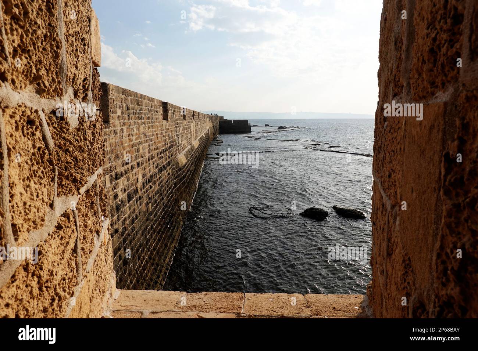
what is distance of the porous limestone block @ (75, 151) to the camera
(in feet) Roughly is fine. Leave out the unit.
4

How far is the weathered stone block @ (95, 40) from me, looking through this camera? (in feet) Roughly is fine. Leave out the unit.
5

